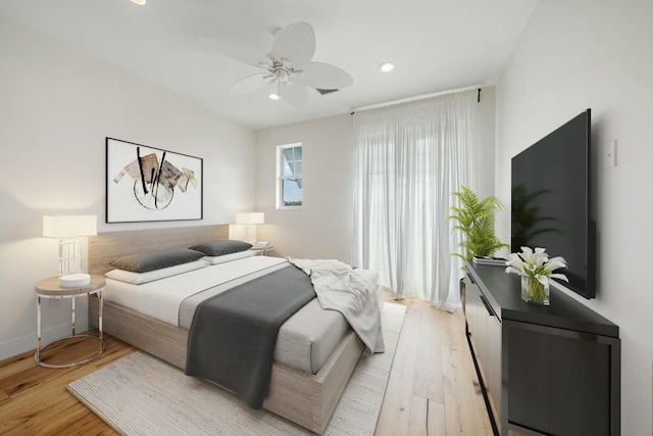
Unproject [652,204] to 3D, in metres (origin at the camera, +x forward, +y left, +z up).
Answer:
(0.92, -1.26, 0.05)

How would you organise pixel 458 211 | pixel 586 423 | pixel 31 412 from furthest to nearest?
pixel 458 211, pixel 31 412, pixel 586 423

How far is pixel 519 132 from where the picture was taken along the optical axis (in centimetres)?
225

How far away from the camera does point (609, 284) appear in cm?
112

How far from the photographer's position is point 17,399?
157 cm

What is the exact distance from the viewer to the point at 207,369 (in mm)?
1610

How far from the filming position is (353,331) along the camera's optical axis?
1.83 meters

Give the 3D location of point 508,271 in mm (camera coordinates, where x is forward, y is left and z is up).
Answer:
(1371, -1047, -305)

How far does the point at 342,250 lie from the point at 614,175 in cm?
311

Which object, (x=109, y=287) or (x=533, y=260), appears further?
(x=109, y=287)

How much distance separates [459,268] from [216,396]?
9.77 feet

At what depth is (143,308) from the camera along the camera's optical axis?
6.68ft

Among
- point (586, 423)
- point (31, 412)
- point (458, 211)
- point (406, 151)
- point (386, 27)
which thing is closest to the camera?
point (586, 423)

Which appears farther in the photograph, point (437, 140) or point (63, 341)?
point (437, 140)

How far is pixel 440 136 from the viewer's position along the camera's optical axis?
3.19 meters

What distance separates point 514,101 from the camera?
93.0 inches

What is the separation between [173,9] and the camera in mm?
1873

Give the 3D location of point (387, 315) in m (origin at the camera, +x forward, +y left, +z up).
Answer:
(2.87, -0.73, -1.16)

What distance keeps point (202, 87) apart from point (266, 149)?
1.63m

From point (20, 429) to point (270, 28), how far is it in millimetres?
3183

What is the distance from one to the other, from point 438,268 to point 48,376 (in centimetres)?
388

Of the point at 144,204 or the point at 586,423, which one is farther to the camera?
the point at 144,204

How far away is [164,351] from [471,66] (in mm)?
4035
